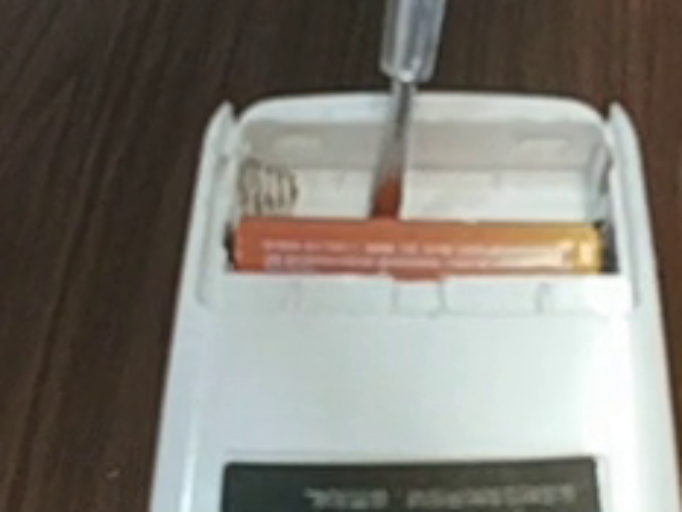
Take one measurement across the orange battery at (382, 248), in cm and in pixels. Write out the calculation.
True size ≈ 4.2 cm
Endpoints: (235, 246), (601, 252)
Size in the image = √((601 − 235)² + (252 − 246)²) = 366 px
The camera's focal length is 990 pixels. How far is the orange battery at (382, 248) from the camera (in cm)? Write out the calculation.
Distance = focal length × true size / size in the image = 990 × 4.2 / 366 = 11.4 cm
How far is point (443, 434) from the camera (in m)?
0.093
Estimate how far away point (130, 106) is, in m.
0.272
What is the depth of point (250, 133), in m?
0.123
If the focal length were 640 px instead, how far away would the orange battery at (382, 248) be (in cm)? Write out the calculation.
Distance = focal length × true size / size in the image = 640 × 4.2 / 366 = 7.3 cm
